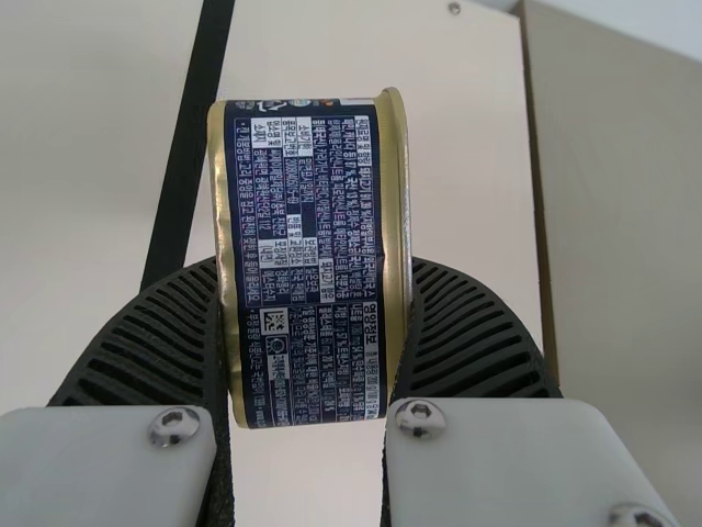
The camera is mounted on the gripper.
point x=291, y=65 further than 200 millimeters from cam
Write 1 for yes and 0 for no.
1
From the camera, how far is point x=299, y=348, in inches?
4.0 inches.
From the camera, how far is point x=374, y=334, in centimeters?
10.3 centimeters.
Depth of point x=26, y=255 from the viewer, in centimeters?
26.6 centimeters.
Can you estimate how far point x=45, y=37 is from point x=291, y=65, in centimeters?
17.4 centimeters.
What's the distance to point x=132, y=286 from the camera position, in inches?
11.0 inches.
